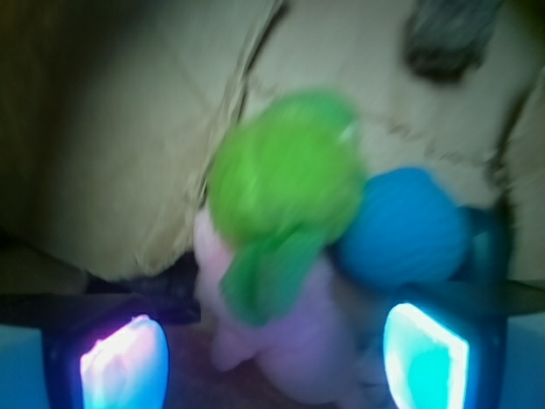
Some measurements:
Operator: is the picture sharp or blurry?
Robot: pretty blurry
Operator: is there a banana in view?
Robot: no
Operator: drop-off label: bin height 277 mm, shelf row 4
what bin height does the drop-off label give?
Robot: the label gives a bin height of 277 mm.
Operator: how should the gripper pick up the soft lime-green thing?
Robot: close gently around its fuzzy body and lift it slowly so it doesn't slip.
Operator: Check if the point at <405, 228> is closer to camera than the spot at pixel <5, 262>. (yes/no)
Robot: yes
